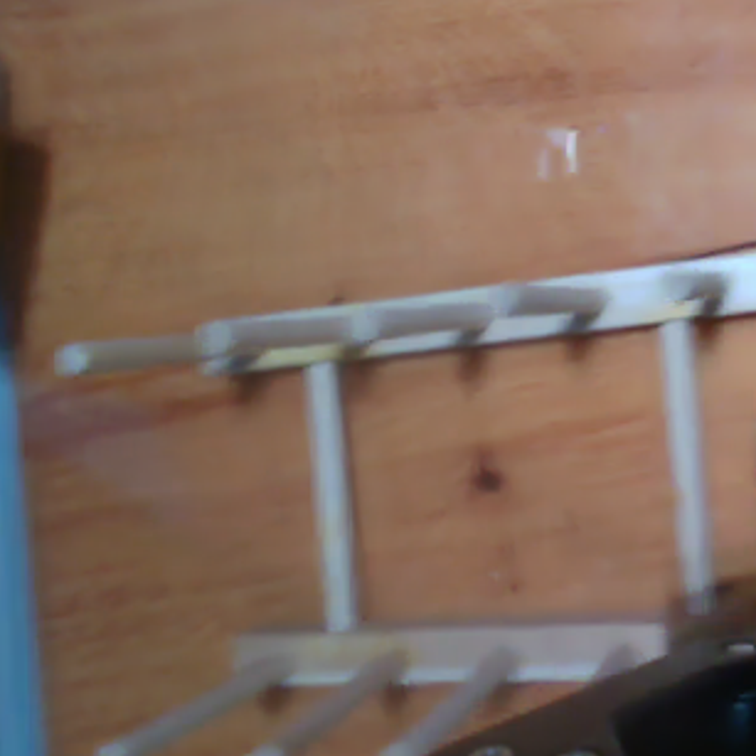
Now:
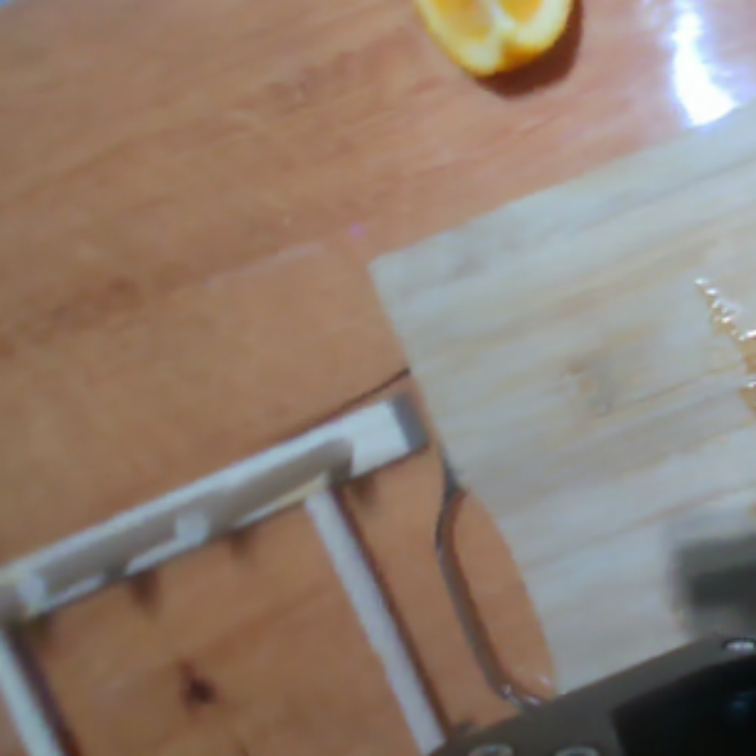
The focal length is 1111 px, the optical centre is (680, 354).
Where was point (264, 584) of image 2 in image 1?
[590, 392]
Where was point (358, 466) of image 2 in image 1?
[726, 307]
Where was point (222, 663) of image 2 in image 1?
[519, 459]
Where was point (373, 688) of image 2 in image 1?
[658, 520]
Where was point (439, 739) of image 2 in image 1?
[711, 587]
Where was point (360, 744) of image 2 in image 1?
[628, 570]
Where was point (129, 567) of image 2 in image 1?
[480, 333]
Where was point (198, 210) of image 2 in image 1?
[650, 28]
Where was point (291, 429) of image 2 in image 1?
[665, 256]
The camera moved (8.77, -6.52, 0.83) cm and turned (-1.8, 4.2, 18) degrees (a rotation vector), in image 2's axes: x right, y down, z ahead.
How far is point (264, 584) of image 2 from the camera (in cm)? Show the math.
Same point in image 1: (590, 392)
Lens distortion: small
Without the rotation = (590, 392) rotated by (1.8, -4.2, -18) degrees = (520, 397)
Disparity in x = 520 - 264 = 256 px
Pixels from centre = 520 - 680 = -160 px
Depth = (focal length × move right - pixels from centre × move ahead) / disparity = (1111 × 8.77 - (-160) × 0.83) / 256 = (9743.47 - (-132.8)) / 256 = 9876.27 / 256 = 38.6 cm
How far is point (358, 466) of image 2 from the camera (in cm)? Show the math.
Same point in image 1: (726, 307)
Lens distortion: small
Without the rotation = (726, 307) rotated by (1.8, -4.2, -18) degrees = (624, 273)
Disparity in x = 624 - 358 = 266 px
Pixels from centre = 624 - 680 = -56 px
Depth = (focal length × move right - pixels from centre × move ahead) / disparity = (1111 × 8.77 - (-56) × 0.83) / 266 = (9743.47 - (-46.48)) / 266 = 9789.95 / 266 = 36.8 cm
